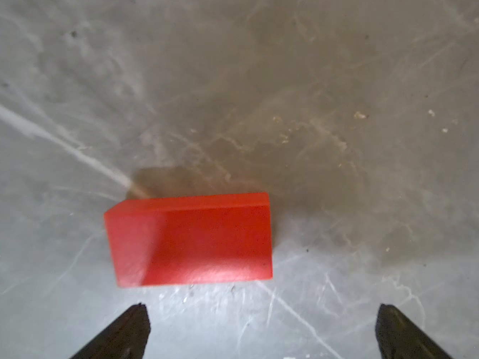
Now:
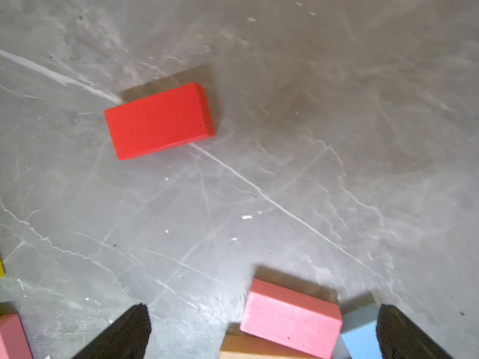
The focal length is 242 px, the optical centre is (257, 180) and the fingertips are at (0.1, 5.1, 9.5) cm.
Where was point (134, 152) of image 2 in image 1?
[147, 282]
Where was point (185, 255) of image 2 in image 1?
out of view
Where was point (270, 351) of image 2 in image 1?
out of view
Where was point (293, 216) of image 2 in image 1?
out of view
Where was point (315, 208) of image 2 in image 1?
out of view
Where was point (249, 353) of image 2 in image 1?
out of view
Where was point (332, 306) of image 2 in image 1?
out of view
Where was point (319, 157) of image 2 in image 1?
[399, 305]
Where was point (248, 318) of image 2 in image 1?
out of view
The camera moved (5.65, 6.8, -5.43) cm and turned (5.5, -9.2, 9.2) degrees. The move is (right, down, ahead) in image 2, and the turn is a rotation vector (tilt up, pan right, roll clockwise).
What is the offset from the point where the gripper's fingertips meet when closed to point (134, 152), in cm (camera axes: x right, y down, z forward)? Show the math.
Match in image 1: (147, 282)
Lens distortion: small
With the camera's turn undone = (147, 282) rotated by (-5.5, 9.2, -9.2) degrees = (206, 318)
Shift in y = 318 - 152 = 166 px
Pixels from centre = 318 - 180 = 138 px
Depth = (focal length * move down - pixels from centre * move ahead) / shift = (242 * 6.8 - 138 * (-5.43)) / 166 = (1645.6 - (-749.34)) / 166 = 2394.94 / 166 = 14.4 cm
Right of the camera = (x - centre x) * depth / focal length = (134 - 257) * 14.4 / 242 = -7.3 cm
Down from the camera = (y - centre y) * depth / focal length = (152 - 180) * 14.4 / 242 = -1.7 cm
Offset = (right, down, depth) - fingertips = (-7.3, -1.7, 14.4) - (0.1, 5.1, 9.5) = (-7.4, -6.8, 4.9) cm
If I closed now, would that point be between the fingertips? no
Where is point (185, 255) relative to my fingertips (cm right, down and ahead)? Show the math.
Match in image 1: out of view, so can't triangulate
Depth ~ 17.3 cm
Right of the camera ~ -5.1 cm
Down from the camera ~ 5.0 cm
Offset = (right, down, depth) - fingertips = (-5.1, 5.0, 17.3) - (0.1, 5.1, 9.5) = (-5.2, -0.1, 7.8) cm
If I closed now, would that point be between the fingertips? no
